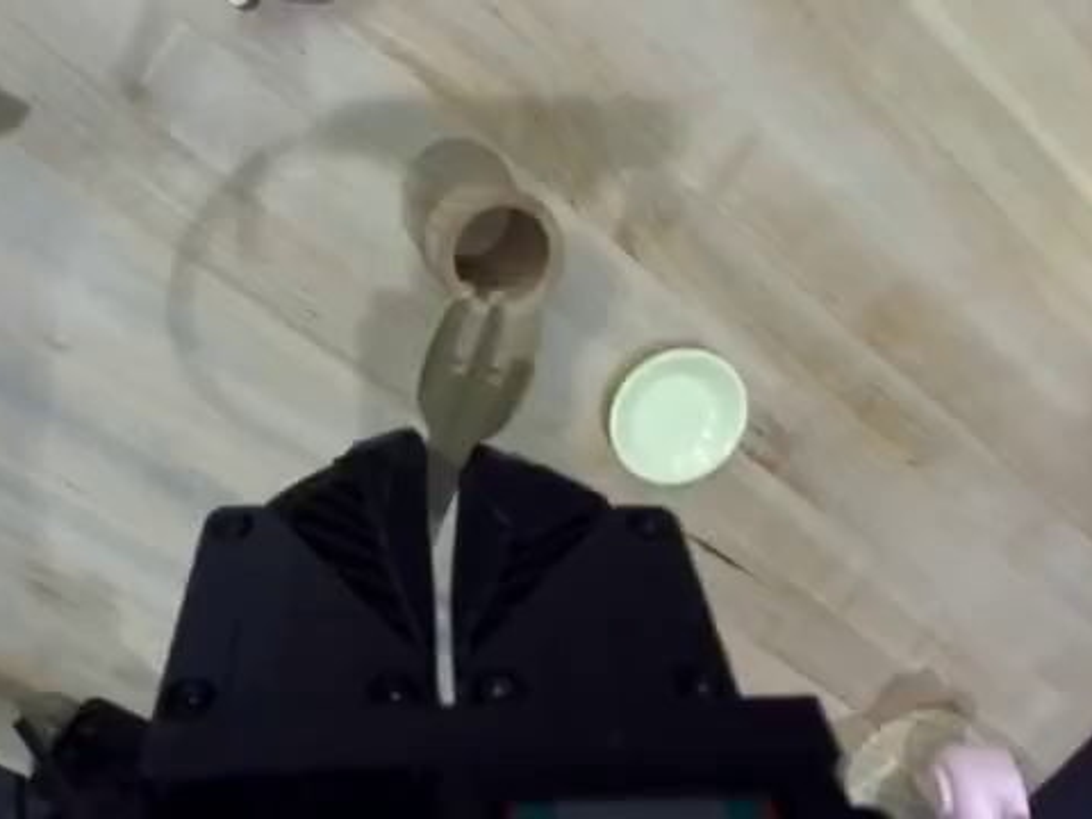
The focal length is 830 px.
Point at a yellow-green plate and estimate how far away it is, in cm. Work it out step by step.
Pixel: (679, 415)
Edges: (604, 416), (747, 416)
Span in pixels = 747 - 604 = 143 px
Real span ~ 8.4 cm
Depth = focal length * real span / span in pixels = 830 * 8.4 / 143 = 48.8 cm
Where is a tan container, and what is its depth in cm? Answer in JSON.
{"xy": [490, 235], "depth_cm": 39.9}
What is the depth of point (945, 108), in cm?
44.0
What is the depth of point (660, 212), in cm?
43.7
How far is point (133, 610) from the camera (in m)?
0.47
